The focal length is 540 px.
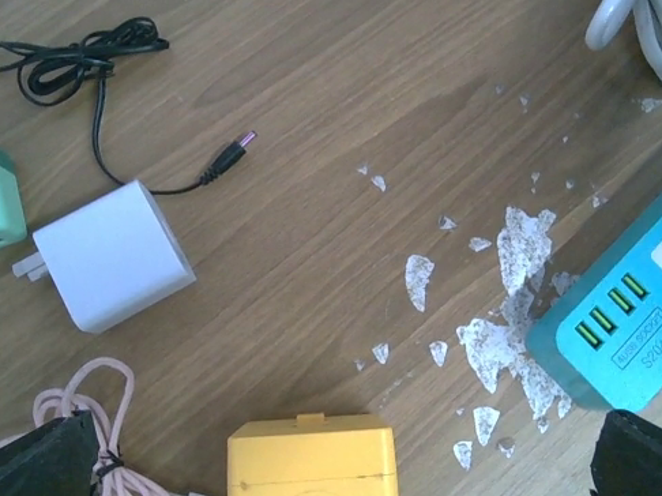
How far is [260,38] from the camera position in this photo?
28.5 cm

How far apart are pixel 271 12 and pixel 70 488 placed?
261mm

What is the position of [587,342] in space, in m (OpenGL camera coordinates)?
(0.110, -0.040, -0.225)

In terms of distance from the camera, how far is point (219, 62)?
11.05 inches

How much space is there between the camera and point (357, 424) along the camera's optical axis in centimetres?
20.3

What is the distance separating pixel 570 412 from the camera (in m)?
0.25

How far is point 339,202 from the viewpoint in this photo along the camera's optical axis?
0.27 meters

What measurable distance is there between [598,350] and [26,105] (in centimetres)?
29.5

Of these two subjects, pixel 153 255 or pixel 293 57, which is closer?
pixel 153 255

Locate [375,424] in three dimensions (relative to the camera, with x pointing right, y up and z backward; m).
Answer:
(0.017, -0.066, -0.200)

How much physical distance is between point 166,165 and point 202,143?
21 millimetres

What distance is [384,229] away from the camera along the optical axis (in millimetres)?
264

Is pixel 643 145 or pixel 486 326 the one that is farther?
pixel 643 145

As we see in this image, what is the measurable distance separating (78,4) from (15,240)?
131 millimetres

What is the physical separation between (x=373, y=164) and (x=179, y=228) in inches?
3.99

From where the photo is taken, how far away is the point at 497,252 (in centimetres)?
26.3

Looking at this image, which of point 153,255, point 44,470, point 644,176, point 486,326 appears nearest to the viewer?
point 44,470

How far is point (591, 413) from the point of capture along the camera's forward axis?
0.811 feet

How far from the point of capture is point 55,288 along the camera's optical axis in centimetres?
25.1

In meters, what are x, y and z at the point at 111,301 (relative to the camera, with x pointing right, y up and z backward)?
(-0.092, -0.023, -0.224)

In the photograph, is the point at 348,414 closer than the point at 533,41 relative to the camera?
Yes

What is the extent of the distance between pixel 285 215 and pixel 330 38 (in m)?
0.10

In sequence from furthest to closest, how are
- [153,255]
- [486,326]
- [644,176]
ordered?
[644,176], [486,326], [153,255]
